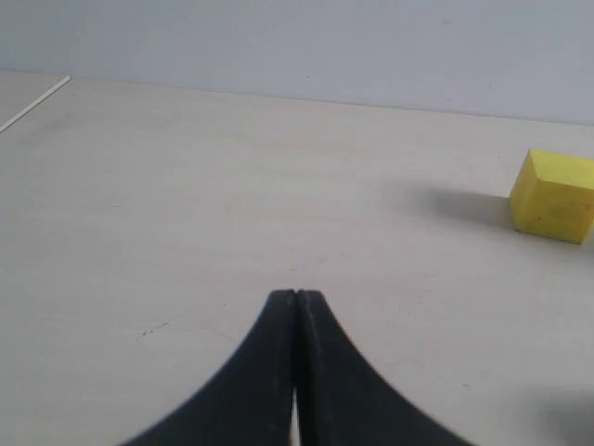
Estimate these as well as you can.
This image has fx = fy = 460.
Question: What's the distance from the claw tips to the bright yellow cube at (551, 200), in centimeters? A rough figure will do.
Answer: 38

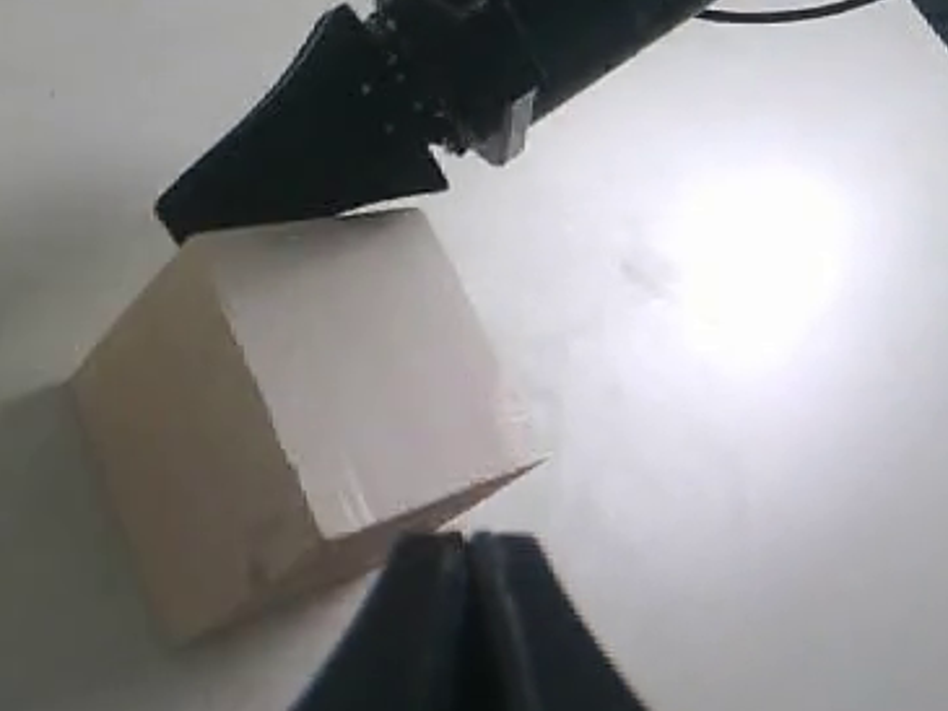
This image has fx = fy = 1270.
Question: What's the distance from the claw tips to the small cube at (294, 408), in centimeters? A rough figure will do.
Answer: 18

